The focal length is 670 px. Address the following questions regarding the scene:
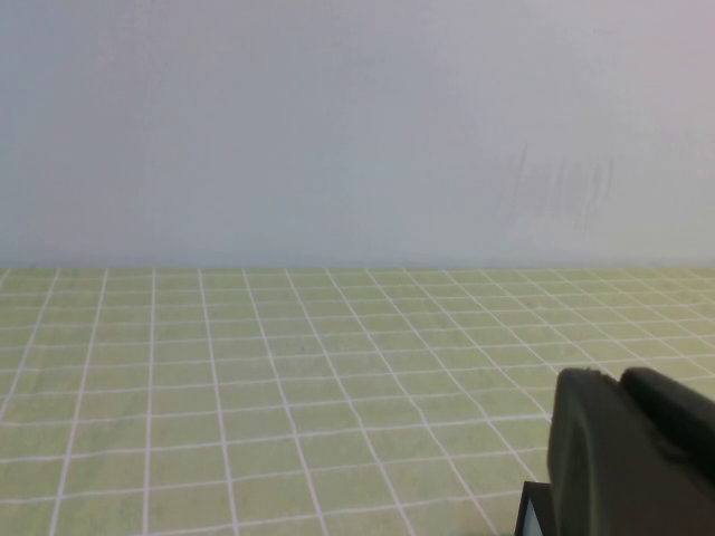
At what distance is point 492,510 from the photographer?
0.394 metres

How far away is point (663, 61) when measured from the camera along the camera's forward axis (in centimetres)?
75.0

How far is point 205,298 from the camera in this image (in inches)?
26.42

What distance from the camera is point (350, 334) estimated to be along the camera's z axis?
24.06 inches

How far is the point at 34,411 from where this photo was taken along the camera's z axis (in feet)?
1.519

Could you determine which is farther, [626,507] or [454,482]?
[454,482]

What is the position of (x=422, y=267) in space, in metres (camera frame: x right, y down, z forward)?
(0.082, -0.012, 0.796)

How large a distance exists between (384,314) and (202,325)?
0.173m

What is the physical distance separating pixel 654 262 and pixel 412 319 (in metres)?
0.387

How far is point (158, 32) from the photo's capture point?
2.088 feet

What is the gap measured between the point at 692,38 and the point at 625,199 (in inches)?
7.41

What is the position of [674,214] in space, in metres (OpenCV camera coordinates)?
(0.394, -0.077, 0.836)

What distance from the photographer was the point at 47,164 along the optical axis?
669mm

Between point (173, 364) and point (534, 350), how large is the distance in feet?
1.015

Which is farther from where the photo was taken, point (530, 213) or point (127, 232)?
point (530, 213)

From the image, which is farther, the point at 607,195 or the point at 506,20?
the point at 607,195

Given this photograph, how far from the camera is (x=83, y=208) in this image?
69.6 cm

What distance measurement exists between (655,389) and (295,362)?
1.523ft

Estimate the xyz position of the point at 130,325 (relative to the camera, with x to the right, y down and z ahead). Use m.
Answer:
(-0.198, 0.043, 0.602)

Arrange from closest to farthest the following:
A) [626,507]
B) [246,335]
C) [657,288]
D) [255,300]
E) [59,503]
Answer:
[626,507]
[59,503]
[246,335]
[255,300]
[657,288]

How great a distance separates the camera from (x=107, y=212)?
0.703 meters

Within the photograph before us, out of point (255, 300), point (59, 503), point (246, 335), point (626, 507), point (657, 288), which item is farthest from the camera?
point (657, 288)

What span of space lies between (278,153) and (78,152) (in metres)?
0.196
